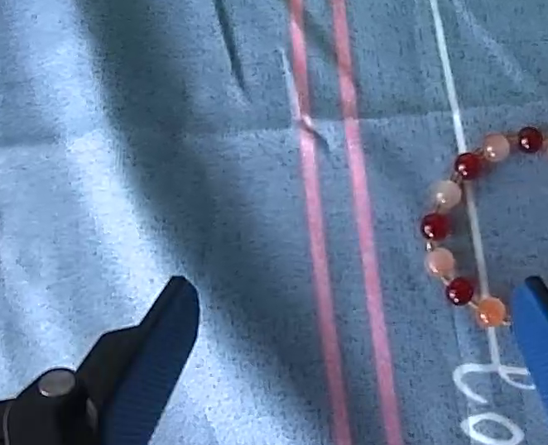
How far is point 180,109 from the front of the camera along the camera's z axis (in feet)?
0.548

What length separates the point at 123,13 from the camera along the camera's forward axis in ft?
0.580

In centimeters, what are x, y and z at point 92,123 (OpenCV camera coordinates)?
(-6.6, -3.3, 17.3)

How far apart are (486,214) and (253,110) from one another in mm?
79

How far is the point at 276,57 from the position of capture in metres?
0.160

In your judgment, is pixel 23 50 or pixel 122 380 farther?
pixel 23 50

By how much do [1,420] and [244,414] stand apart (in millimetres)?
85

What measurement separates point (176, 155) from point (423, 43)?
8.7 centimetres

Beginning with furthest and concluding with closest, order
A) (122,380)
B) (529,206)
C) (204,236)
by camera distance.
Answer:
(204,236), (529,206), (122,380)

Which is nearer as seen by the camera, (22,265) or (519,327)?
(519,327)

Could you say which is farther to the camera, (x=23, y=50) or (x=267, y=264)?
(x=23, y=50)

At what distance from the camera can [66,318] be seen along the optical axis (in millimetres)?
170

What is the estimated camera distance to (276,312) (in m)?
0.150

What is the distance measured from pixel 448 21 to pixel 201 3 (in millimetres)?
88

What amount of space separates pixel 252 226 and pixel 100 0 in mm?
109

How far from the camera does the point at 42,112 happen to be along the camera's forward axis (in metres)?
0.183

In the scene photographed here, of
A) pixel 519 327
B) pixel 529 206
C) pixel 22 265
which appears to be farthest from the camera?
pixel 22 265

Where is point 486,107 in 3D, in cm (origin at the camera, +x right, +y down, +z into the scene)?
(6.3, -3.4, 13.9)

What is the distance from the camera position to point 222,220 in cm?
15.8

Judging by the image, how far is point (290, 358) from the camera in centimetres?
14.7

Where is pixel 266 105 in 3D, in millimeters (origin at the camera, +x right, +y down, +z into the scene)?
(-3, -37, 159)

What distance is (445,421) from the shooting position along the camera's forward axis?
5.21 inches

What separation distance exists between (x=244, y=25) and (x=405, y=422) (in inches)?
5.41
